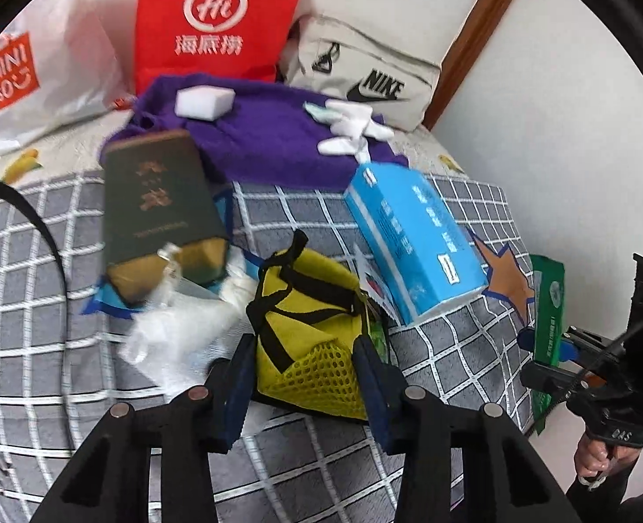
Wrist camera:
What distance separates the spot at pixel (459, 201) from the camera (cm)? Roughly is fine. About 40 centimeters
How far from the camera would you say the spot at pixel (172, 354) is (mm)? About 129 millimeters
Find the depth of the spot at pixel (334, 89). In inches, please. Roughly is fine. About 15 inches
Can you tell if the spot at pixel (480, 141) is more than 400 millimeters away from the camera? Yes
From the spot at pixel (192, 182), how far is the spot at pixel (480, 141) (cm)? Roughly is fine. About 72 centimeters
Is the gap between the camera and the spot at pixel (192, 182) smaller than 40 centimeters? Yes
